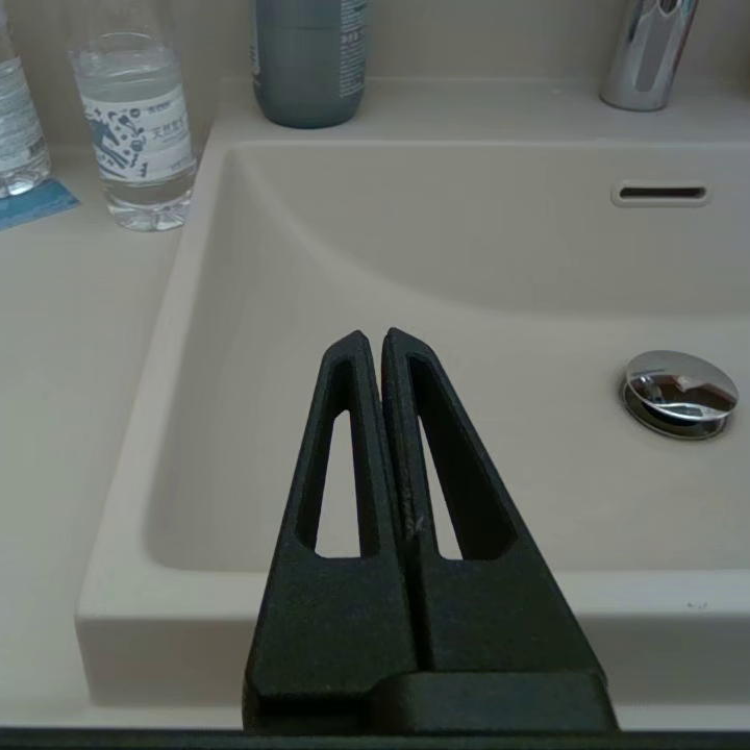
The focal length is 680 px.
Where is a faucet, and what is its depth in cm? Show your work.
Location: (641, 84)
Edge pixels: (618, 42), (678, 60)
Span in the image = √((678 − 618)² + (60 − 42)²) = 63 px
Real span ≈ 4.2 cm
Depth = focal length × real span / span in the image = 680 × 4.2 / 63 = 45.3 cm
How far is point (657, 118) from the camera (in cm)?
45.3
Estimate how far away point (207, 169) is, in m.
0.401
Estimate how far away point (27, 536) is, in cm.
27.6
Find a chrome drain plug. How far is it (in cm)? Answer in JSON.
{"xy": [677, 394], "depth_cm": 40.8}
